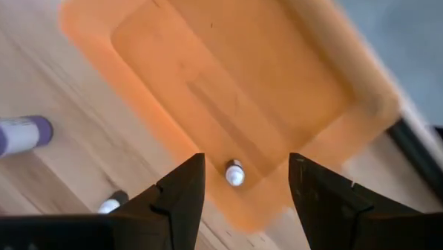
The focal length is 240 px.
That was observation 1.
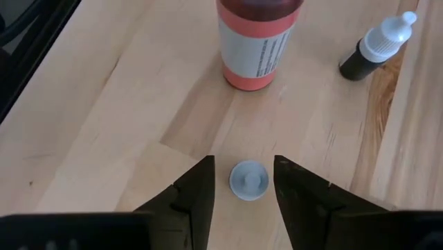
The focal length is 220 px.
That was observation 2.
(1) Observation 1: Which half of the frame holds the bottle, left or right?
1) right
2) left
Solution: 2)
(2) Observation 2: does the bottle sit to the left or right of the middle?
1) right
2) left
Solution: 1)
